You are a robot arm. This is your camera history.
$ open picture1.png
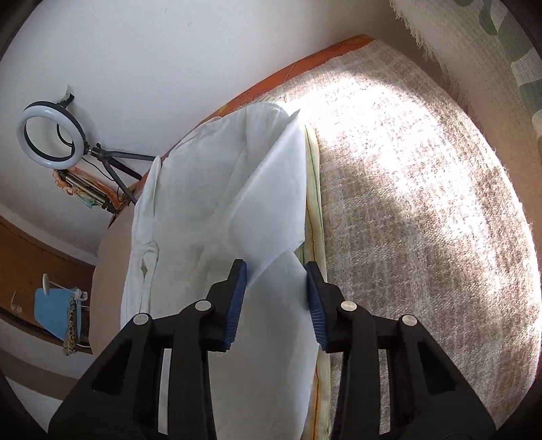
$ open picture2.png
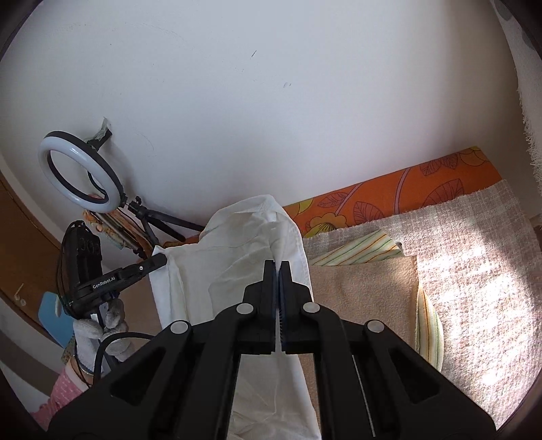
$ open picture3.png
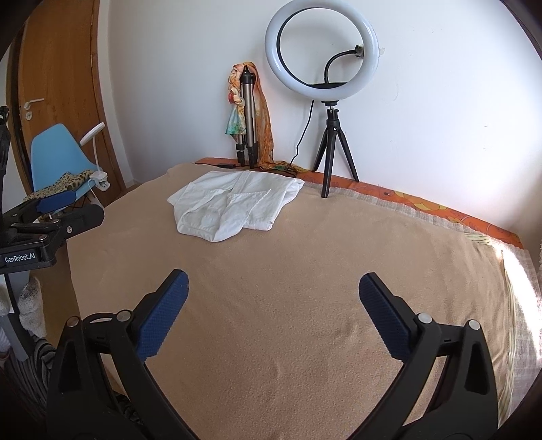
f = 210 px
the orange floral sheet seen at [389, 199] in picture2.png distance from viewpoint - 0.255 m
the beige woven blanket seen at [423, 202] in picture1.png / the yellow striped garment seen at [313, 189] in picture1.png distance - 0.082 m
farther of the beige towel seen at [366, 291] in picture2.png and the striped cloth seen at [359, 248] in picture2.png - The striped cloth
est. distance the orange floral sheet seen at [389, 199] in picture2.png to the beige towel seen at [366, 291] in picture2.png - 0.137 m
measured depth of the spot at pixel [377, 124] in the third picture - 0.432 m
